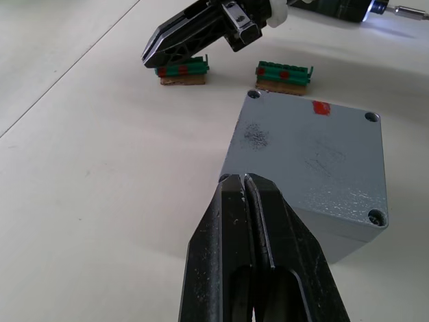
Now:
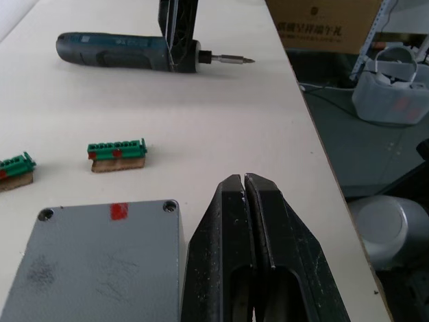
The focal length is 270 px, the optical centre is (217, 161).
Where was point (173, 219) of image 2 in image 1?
[376, 129]
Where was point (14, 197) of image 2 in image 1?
[186, 92]
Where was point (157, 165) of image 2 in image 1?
[317, 97]
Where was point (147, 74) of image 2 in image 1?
[310, 15]
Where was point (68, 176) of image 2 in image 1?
[232, 86]
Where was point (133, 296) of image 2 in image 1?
[341, 177]
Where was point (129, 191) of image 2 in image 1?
hidden
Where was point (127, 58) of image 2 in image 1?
out of view
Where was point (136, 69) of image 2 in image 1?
[299, 8]
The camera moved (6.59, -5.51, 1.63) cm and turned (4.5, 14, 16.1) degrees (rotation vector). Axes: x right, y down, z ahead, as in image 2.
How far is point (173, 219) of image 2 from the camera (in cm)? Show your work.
Match in image 1: (376, 129)
Lens distortion: small
With the camera's turn undone = (376, 129) rotated by (-4.5, -14, -16.1) degrees = (286, 123)
Shift in x = 286 - 173 = 113 px
Pixels from centre = 286 - 217 = 69 px
Depth = (focal length × move right - pixels from centre × move ahead) / shift = (270 × 6.59 - 69 × 1.63) / 113 = (1779.3 - 112.47) / 113 = 1666.83 / 113 = 14.8 cm
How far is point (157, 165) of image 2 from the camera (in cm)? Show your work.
Match in image 1: (317, 97)
Lens distortion: small
With the camera's turn undone = (317, 97) rotated by (-4.5, -14, -16.1) degrees = (230, 107)
Shift in x = 230 - 157 = 73 px
Pixels from centre = 230 - 217 = 13 px
Depth = (focal length × move right - pixels from centre × move ahead) / shift = (270 × 6.59 - 13 × 1.63) / 73 = (1779.3 - 21.19) / 73 = 1758.11 / 73 = 24.1 cm
